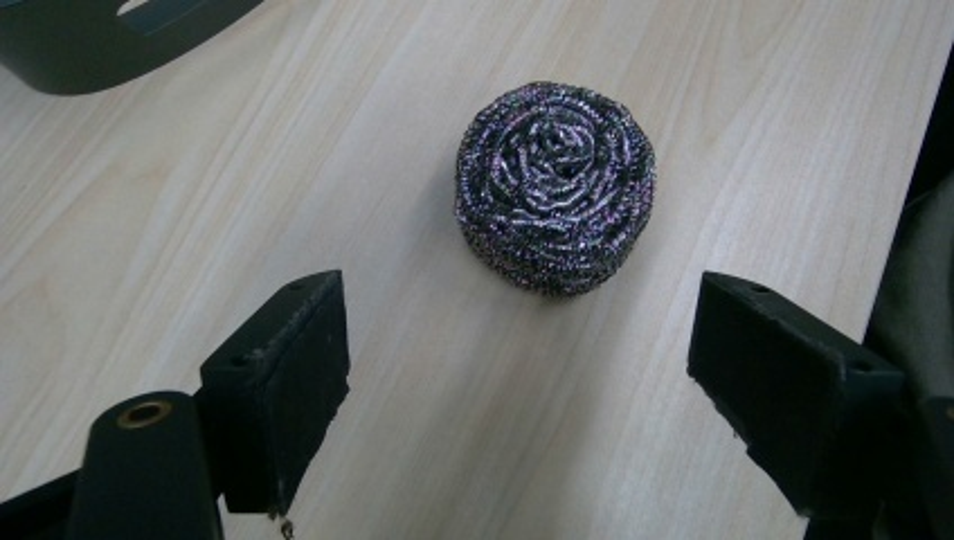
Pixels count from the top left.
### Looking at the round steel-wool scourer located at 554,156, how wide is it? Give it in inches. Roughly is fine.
2 inches

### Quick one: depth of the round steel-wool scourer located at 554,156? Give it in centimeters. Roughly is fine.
13 centimeters

